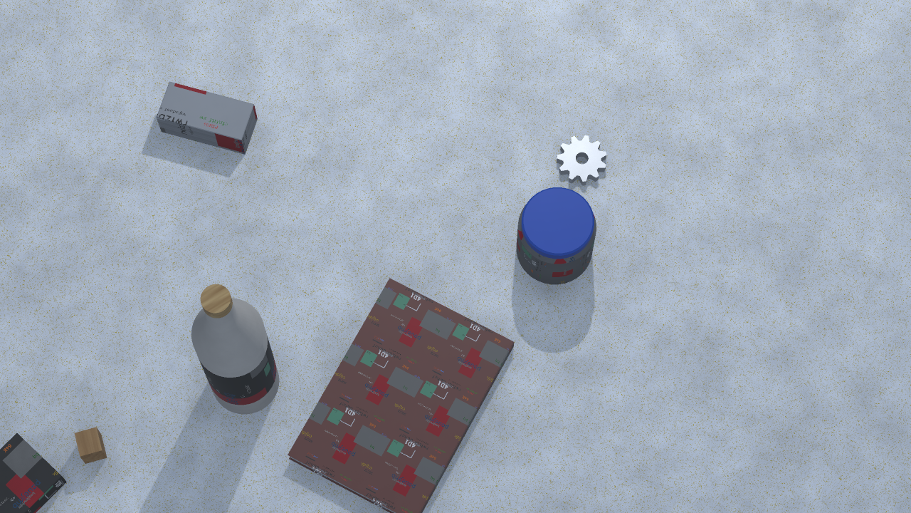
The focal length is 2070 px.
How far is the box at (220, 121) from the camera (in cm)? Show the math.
True span ≈ 10.9 cm
Endpoints: (161, 105), (253, 130)
Span in the image = √((253 - 161)² + (130 - 105)²) = 95 px
Depth = focal length × true span / span in the image = 2070 × 10.9 / 95 = 237.5 cm
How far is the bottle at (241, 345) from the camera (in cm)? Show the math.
True span ≈ 7.4 cm
Endpoints: (199, 359), (267, 338)
Span in the image = √((267 - 199)² + (359 - 338)²) = 71 px
Depth = focal length × true span / span in the image = 2070 × 7.4 / 71 = 215.7 cm
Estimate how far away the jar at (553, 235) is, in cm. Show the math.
True span ≈ 8.6 cm
Endpoints: (517, 235), (595, 235)
Span in the image = 595 - 517 = 78 px
Depth = focal length × true span / span in the image = 2070 × 8.6 / 78 = 228.2 cm
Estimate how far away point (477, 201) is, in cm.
238.9
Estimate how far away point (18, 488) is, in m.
2.248
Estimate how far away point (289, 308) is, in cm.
234.7
